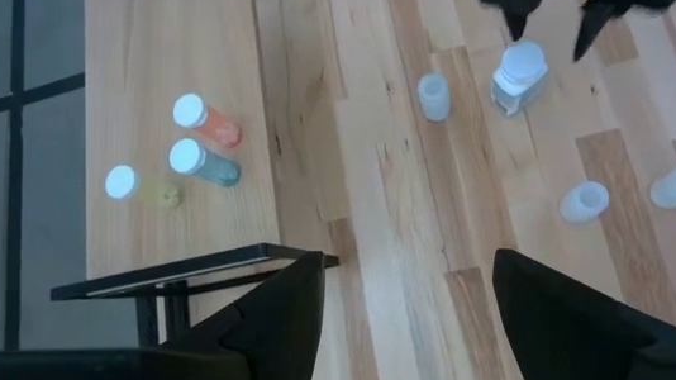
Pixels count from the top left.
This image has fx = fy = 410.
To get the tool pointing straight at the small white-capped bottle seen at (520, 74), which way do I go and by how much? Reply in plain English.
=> Just 133 mm to the right and 34 mm up.
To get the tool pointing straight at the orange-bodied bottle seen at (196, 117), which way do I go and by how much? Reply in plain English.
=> Just 146 mm to the left and 7 mm up.
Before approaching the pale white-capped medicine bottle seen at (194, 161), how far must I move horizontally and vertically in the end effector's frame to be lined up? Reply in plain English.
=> The in-plane displacement from the gripper axis to the pale white-capped medicine bottle seen at (194, 161) amounts to 144 mm to the left and 24 mm down.
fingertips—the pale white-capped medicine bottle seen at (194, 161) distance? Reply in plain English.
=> The fingertips are 250 mm from the pale white-capped medicine bottle seen at (194, 161).
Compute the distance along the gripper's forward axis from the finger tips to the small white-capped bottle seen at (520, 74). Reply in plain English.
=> 314 mm.
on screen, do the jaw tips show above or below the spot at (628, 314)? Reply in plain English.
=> In the picture, the jaw tips are above the spot at (628, 314).
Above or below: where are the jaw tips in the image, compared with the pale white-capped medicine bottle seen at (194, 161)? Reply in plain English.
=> The jaw tips appear below the pale white-capped medicine bottle seen at (194, 161) in the image.
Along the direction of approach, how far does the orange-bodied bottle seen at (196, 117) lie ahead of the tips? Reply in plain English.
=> Approx. 221 mm.
